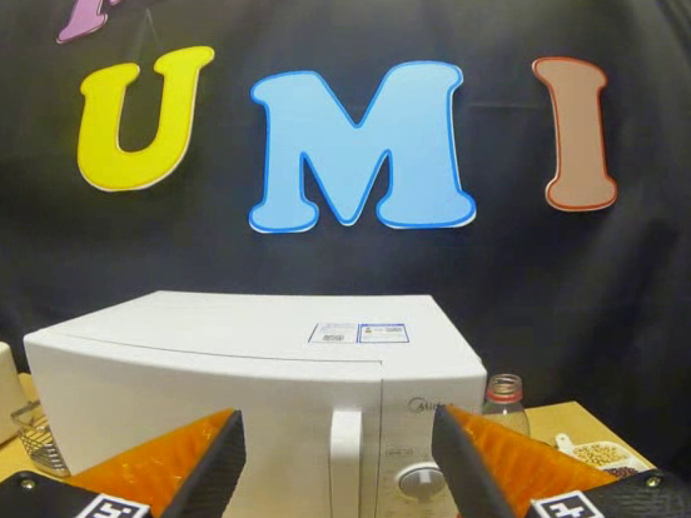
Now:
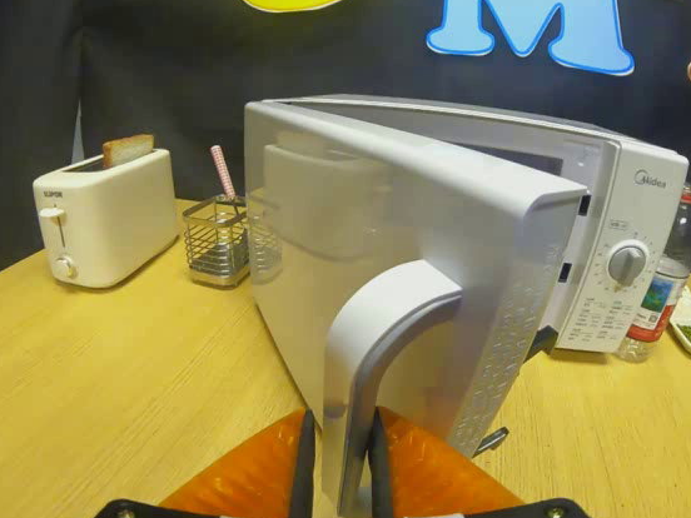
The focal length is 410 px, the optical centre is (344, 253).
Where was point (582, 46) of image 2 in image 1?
[413, 201]
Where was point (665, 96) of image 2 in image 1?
[524, 224]
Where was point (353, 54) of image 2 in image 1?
[179, 234]
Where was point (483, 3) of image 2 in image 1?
[305, 165]
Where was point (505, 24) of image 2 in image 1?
[328, 188]
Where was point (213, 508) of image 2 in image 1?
on the gripper
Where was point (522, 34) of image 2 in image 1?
[347, 198]
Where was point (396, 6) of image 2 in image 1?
[217, 178]
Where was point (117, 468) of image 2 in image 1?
out of view
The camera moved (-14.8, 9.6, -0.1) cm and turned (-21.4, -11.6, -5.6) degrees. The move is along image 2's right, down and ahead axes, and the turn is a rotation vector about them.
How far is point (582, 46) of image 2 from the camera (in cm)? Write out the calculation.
Match in image 1: (413, 201)
Lens distortion: too large to triangulate
Depth ≈ 49.7 cm
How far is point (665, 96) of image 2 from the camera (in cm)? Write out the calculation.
Match in image 1: (524, 224)
Lens distortion: too large to triangulate
Depth ≈ 47.4 cm
